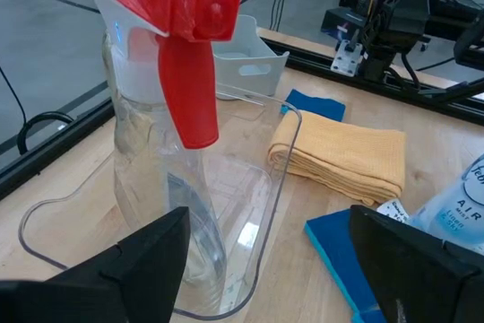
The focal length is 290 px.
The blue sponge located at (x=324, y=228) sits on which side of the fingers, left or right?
For the blue sponge located at (x=324, y=228), it's right.
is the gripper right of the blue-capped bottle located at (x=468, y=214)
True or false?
False.
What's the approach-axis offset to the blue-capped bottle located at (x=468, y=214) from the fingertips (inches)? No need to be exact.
Approx. 5in.
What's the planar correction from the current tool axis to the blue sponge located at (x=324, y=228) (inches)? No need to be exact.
Move the gripper 3in to the right and 5in down.
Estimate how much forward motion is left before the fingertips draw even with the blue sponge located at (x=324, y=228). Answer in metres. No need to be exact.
0.19m ahead.
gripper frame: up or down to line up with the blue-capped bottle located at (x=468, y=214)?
Move the gripper down.
